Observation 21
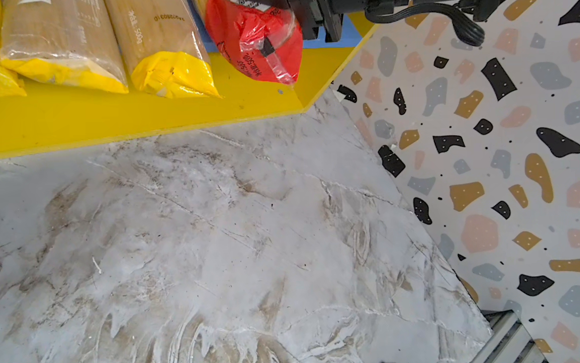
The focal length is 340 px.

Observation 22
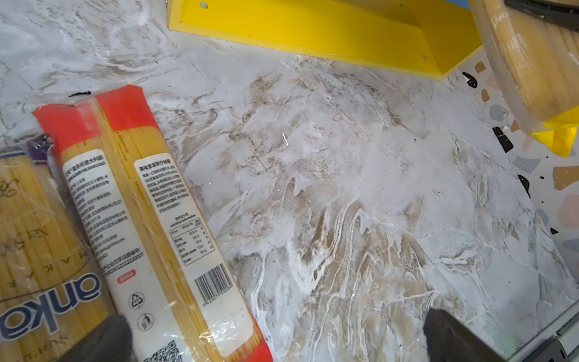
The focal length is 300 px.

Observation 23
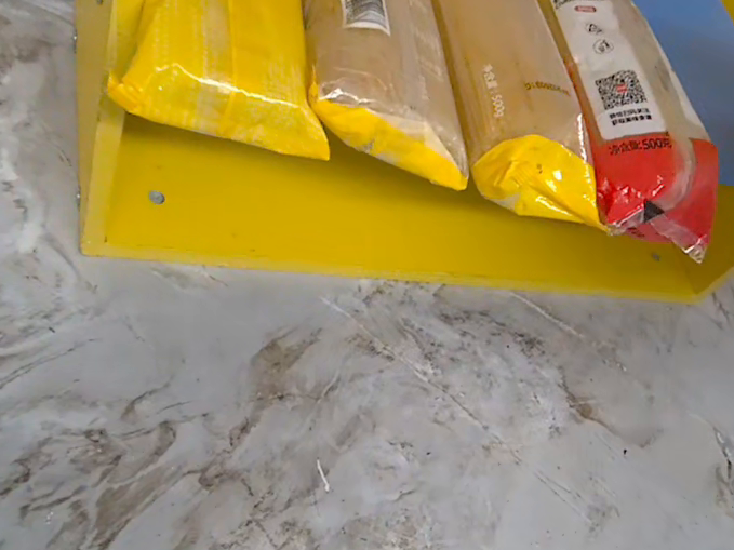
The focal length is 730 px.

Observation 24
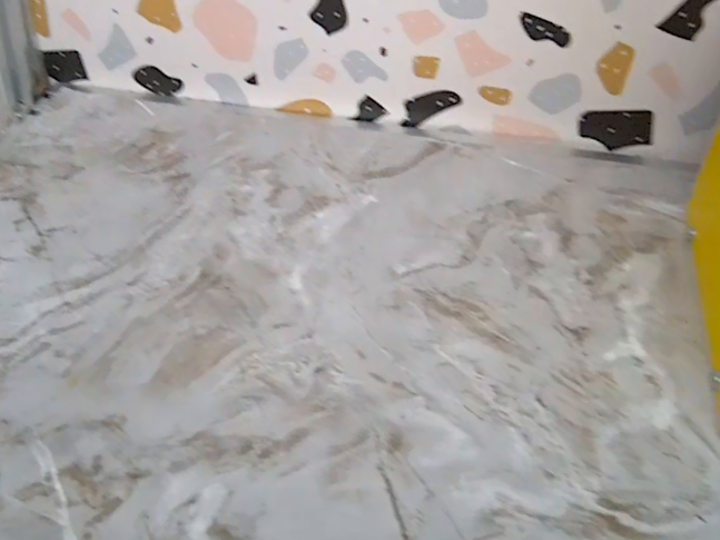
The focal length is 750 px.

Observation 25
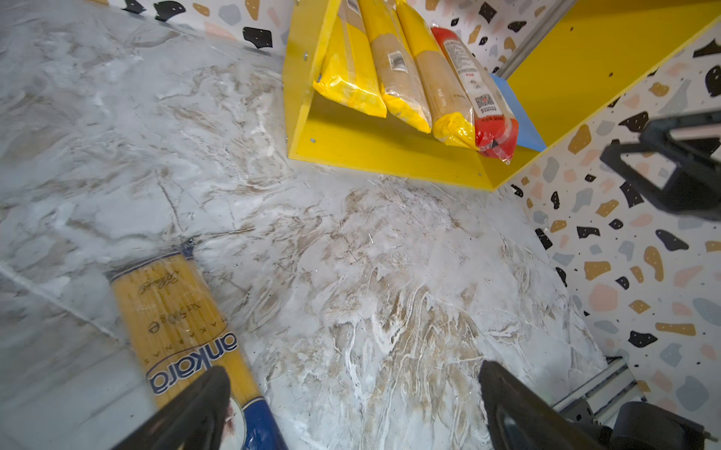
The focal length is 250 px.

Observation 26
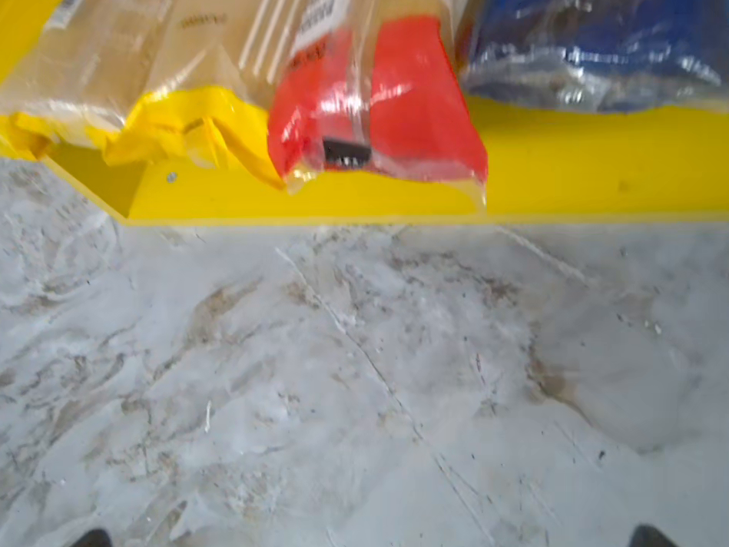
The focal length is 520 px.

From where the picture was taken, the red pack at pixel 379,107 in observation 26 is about 0.16m away.
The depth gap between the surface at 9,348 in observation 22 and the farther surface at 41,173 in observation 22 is 0.04m.
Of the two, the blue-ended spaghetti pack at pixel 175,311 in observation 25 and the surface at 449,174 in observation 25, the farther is the surface at 449,174 in observation 25.
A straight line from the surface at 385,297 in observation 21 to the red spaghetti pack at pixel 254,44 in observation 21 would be 0.36m long.
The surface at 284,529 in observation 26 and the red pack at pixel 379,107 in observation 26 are 0.23m apart.
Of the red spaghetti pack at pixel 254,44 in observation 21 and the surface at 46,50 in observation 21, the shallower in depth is the surface at 46,50 in observation 21.
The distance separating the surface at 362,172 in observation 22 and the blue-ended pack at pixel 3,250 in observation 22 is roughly 0.36m.
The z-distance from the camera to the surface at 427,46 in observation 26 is 0.16m.
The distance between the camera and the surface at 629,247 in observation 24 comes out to 0.54m.
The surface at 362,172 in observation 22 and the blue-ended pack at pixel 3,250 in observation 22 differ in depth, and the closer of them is the blue-ended pack at pixel 3,250 in observation 22.
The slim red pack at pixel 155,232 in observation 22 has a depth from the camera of 0.24m.
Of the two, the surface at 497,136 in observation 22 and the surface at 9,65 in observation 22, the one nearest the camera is the surface at 9,65 in observation 22.
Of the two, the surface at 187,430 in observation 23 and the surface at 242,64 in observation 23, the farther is the surface at 187,430 in observation 23.
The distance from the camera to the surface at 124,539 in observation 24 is 0.35m.
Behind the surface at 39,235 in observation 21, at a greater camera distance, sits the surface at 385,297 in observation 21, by 0.21m.
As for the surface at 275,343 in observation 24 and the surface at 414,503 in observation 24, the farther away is the surface at 275,343 in observation 24.
